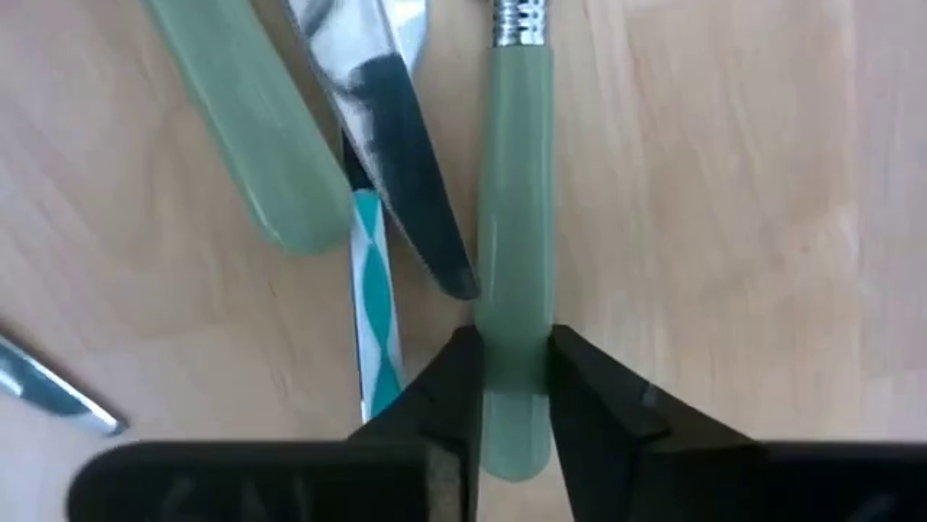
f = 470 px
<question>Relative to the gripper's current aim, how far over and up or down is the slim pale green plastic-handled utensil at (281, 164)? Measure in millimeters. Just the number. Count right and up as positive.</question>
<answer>[-39, +45]</answer>
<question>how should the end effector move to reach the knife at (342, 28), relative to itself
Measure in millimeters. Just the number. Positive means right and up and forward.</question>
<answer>[-29, +64, -19]</answer>
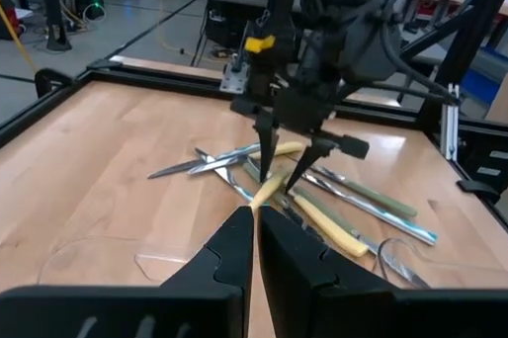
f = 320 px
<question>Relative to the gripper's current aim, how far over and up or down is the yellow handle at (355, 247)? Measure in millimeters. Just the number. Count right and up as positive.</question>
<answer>[+141, -155]</answer>
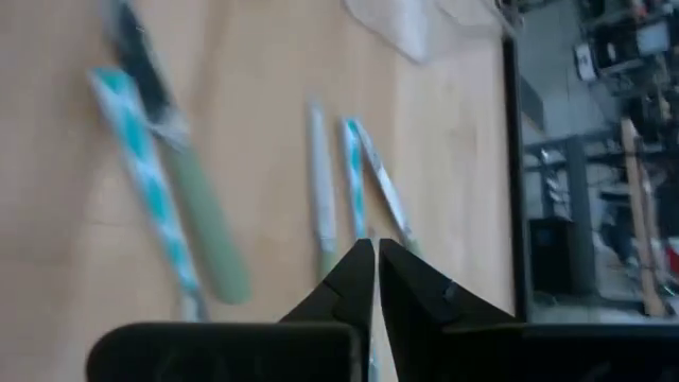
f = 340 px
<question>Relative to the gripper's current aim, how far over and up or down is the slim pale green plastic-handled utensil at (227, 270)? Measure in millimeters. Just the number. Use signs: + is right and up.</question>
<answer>[-80, -62]</answer>
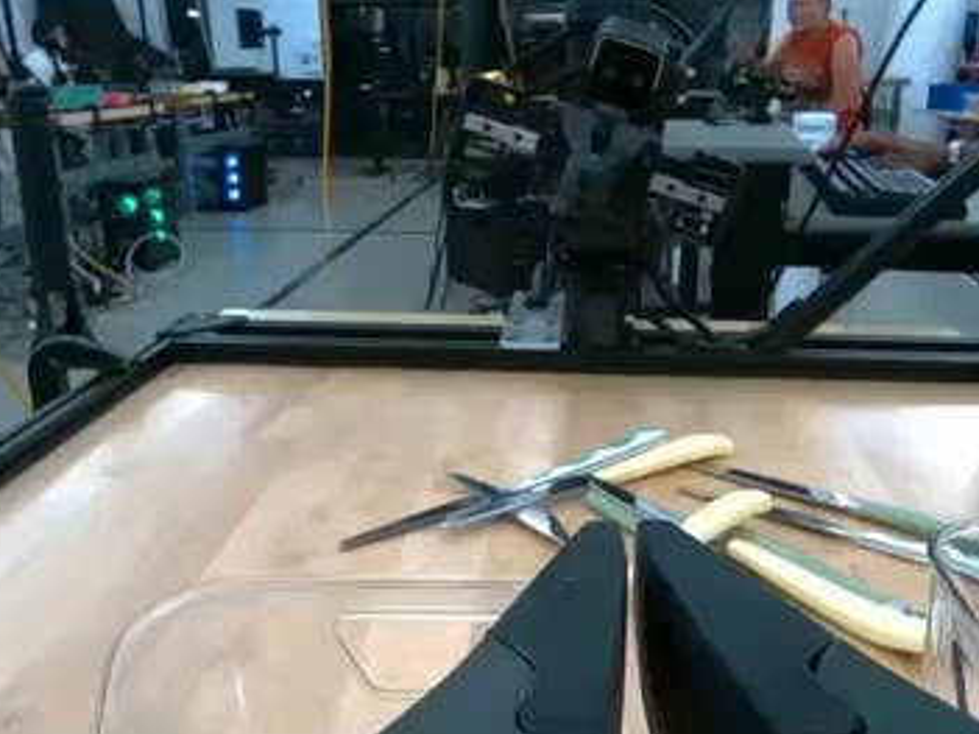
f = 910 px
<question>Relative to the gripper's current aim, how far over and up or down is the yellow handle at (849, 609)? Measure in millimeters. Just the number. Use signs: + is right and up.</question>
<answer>[+130, -169]</answer>
